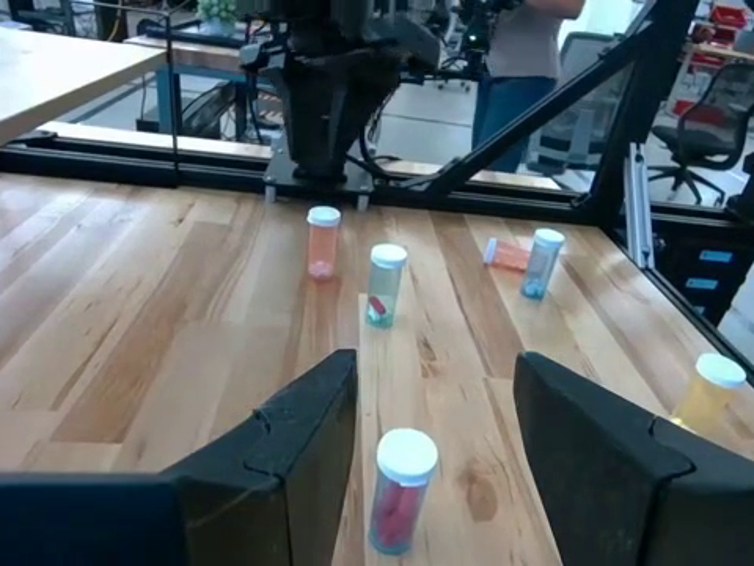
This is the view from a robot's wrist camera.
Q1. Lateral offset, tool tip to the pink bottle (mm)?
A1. left by 10 mm

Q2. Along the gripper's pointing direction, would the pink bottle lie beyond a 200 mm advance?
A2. no

